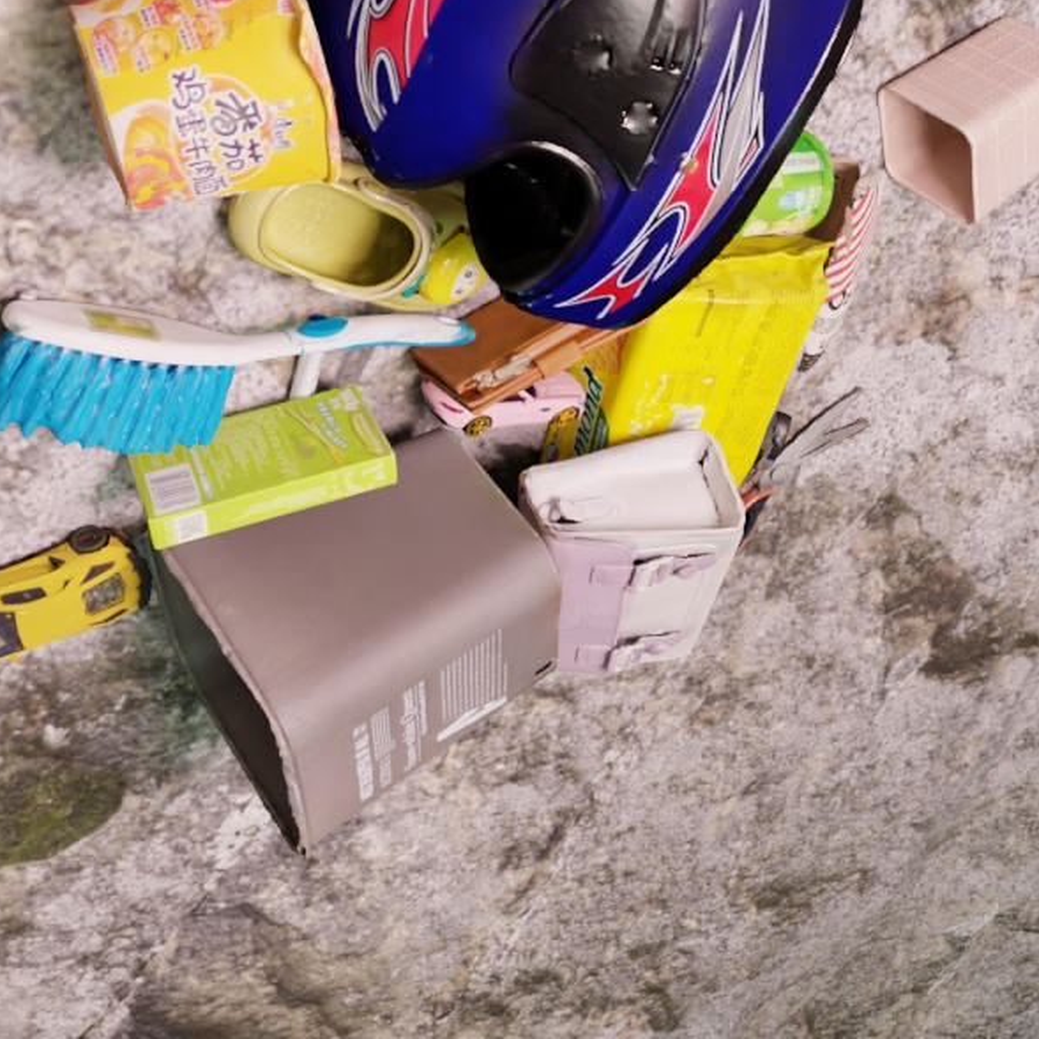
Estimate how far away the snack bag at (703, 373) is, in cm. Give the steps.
Edges: (545, 459), (828, 244)
Actual span ≈ 25.4 cm
Apparent span = √((828 − 545)² + (459 − 244)²) = 355 px
Focal length ≈ 1620 px
Distance = focal length × actual span ÷ apparent span = 1620 × 25.4 ÷ 355 = 115.9 cm
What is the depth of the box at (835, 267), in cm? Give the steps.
Edges: (863, 170), (796, 370)
Actual span ≈ 15.3 cm
Apparent span = √((863 − 796)² + (370 − 170)²) = 211 px
Distance = focal length × actual span ÷ apparent span = 1620 × 15.3 ÷ 211 = 117.5 cm
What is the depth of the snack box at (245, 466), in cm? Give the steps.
Edges: (140, 499), (381, 430)
Actual span ≈ 15.7 cm
Apparent span = √((381 − 140)² + (499 − 430)²) = 251 px
Distance = focal length × actual span ÷ apparent span = 1620 × 15.7 ÷ 251 = 101.3 cm
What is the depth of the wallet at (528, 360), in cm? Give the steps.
Edges: (472, 413), (618, 329)
Actual span ≈ 10.9 cm
Apparent span = √((618 − 472)² + (413 − 329)²) = 168 px
Distance = focal length × actual span ÷ apparent span = 1620 × 10.9 ÷ 168 = 105.1 cm
